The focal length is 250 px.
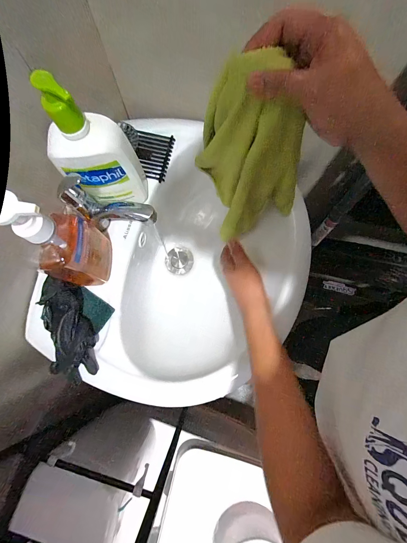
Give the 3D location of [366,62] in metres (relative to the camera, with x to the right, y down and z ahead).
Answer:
(0.121, -0.156, 0.186)

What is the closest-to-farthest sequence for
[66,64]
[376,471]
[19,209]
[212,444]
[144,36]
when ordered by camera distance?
[376,471]
[19,209]
[144,36]
[66,64]
[212,444]

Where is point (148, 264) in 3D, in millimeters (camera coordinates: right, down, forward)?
(-112, -14, 504)

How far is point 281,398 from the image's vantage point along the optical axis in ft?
0.957

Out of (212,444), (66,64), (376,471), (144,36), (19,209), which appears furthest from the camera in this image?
(212,444)

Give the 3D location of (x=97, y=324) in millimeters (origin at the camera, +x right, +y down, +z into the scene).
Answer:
(-157, 79, 372)

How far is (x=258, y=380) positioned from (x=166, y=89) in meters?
0.505

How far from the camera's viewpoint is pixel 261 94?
0.215 metres

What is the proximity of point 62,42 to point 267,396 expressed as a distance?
2.025 ft

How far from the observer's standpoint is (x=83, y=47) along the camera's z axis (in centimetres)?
41.2

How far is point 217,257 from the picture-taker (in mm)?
535

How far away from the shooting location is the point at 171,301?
0.500 m

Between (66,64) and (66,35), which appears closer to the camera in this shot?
(66,35)

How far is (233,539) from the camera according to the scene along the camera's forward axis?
59.7cm

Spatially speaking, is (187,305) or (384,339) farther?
(187,305)

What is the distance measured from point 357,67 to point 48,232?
1.003ft

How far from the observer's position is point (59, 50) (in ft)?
1.379

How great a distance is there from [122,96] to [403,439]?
0.618 meters

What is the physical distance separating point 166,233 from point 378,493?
46.1 centimetres

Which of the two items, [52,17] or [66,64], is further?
[66,64]

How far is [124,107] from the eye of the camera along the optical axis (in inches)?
19.81

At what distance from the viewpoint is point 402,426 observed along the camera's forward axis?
0.517ft

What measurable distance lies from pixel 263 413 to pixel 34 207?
0.310m
